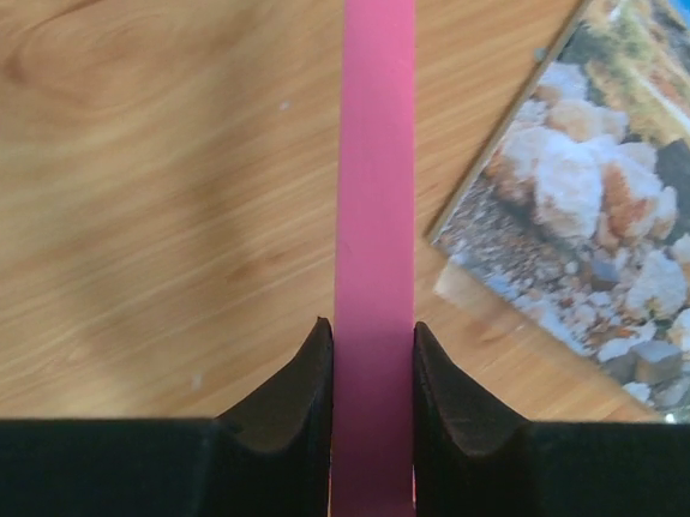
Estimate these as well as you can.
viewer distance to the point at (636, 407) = 0.292 metres
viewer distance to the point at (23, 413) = 0.212 metres
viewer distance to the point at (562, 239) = 0.264 metres
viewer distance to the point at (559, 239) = 0.264 metres
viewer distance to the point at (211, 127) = 0.221 metres
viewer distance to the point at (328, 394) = 0.108 metres
